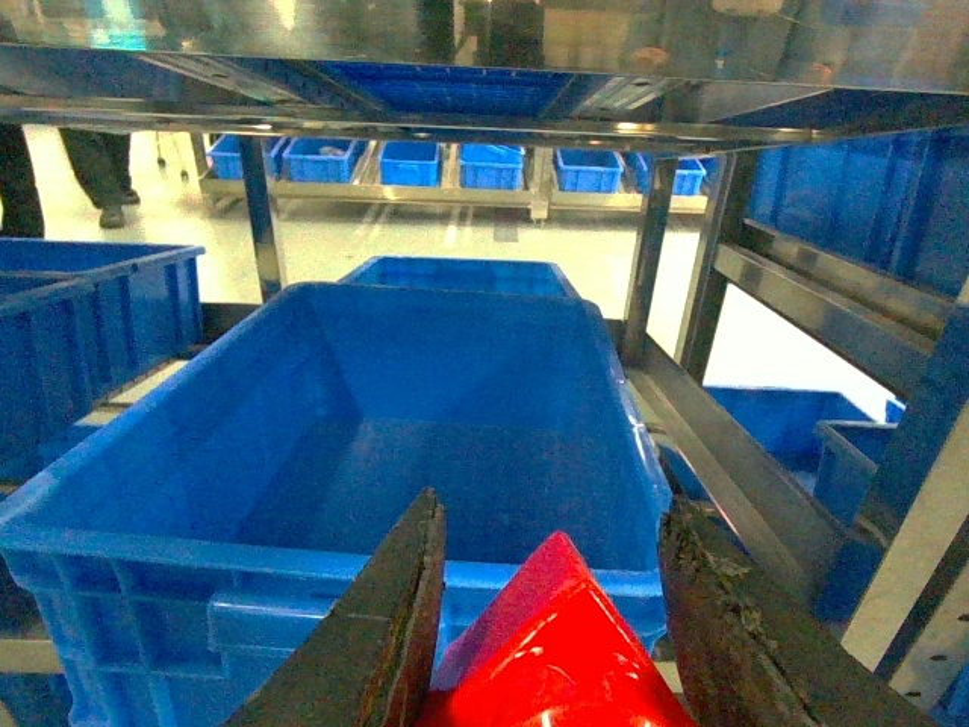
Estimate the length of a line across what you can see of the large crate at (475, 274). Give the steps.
Physical size ≈ 33.0 cm
Edges: (360, 268), (568, 280)
Apparent size = √((568 - 360)² + (280 - 268)²) = 208 px
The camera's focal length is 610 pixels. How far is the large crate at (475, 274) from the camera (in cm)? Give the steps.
Depth = focal length · physical size / apparent size = 610 · 33.0 / 208 = 96.8 cm
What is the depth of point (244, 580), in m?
0.264
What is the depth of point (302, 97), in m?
0.456
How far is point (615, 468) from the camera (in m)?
0.426
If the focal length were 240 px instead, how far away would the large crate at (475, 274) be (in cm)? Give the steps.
Depth = focal length · physical size / apparent size = 240 · 33.0 / 208 = 38.1 cm
